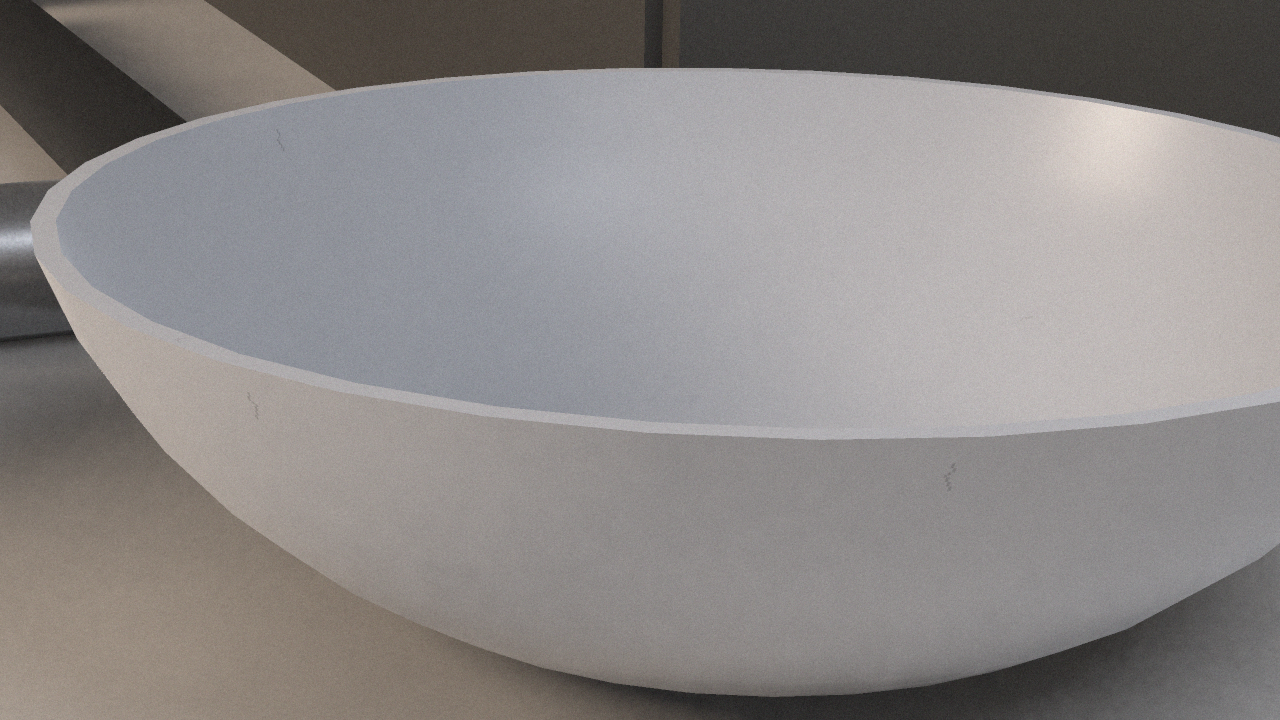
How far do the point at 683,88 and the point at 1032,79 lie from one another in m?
0.09

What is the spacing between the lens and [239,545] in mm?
311

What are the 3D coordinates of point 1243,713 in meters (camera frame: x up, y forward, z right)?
(-0.041, 0.269, 0.071)

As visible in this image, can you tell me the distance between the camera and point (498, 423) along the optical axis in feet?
0.70

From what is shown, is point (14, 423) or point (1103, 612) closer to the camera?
point (1103, 612)

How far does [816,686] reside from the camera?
25.0 centimetres

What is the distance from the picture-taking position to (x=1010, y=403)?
1.124 feet

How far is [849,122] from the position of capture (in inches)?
14.71

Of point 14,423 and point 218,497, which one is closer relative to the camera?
point 218,497

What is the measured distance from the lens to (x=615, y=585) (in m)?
0.23

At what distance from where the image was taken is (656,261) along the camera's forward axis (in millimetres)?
368

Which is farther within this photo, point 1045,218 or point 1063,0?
point 1063,0

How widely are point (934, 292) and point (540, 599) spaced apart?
0.14 meters

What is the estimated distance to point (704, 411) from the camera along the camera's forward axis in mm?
351

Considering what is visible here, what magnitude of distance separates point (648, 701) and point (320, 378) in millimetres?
68

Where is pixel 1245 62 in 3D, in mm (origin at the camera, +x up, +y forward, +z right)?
(59, 457, 120)

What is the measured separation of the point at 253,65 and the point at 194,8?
100 millimetres
